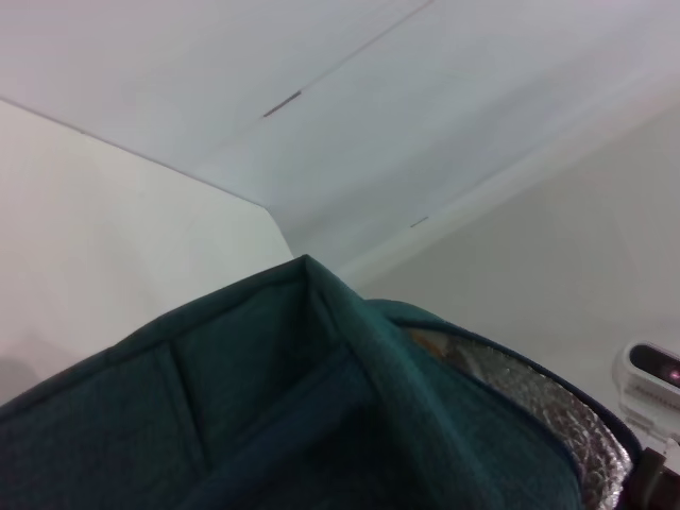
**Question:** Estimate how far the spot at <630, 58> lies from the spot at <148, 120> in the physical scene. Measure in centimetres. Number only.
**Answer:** 73.6

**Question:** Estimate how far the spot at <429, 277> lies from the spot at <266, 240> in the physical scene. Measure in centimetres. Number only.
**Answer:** 81.0

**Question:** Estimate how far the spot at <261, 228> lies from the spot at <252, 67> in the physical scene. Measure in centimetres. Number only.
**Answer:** 28.9

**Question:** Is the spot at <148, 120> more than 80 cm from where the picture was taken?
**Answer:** no

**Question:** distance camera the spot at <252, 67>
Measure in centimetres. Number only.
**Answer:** 51.9

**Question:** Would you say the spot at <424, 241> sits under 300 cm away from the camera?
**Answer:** yes

